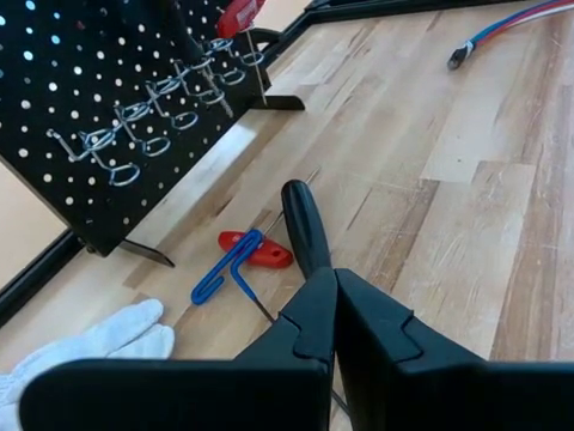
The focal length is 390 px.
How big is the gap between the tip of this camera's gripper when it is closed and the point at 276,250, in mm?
215

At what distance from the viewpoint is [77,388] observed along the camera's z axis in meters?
0.035

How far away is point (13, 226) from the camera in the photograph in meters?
0.503

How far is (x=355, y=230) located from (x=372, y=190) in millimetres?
50

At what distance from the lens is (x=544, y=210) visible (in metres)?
0.286

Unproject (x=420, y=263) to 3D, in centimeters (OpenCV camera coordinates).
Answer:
(10.0, 3.6, 28.6)

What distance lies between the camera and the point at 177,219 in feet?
1.377

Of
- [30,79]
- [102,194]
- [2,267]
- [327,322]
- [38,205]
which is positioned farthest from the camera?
[38,205]

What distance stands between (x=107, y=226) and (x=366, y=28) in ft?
1.774

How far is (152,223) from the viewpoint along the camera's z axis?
429 millimetres

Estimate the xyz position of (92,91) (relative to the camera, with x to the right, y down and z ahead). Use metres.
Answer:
(-0.167, -0.106, 0.337)

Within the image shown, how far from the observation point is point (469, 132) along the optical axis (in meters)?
0.379

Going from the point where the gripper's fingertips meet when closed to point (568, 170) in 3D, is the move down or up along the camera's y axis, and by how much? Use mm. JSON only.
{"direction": "up", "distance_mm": 57}

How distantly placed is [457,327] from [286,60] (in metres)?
0.548

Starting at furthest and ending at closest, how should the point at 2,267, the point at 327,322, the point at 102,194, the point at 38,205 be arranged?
the point at 38,205 → the point at 2,267 → the point at 102,194 → the point at 327,322

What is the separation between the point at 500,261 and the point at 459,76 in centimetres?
28.2

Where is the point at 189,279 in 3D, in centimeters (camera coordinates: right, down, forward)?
(-8.7, 5.7, 34.8)

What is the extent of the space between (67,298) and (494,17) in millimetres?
646

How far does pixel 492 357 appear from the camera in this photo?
22.3cm

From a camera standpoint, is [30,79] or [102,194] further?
[102,194]

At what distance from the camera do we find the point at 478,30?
53.2cm

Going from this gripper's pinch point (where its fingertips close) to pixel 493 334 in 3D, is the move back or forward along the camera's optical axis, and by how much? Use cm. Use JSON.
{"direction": "forward", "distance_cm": 12.4}

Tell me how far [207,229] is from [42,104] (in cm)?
17.3

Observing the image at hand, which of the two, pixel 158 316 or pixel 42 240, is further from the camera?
pixel 42 240

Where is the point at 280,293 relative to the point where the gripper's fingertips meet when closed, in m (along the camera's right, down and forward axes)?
(-0.018, 0.041, 0.196)

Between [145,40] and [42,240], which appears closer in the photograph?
[145,40]

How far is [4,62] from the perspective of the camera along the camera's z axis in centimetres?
28.7
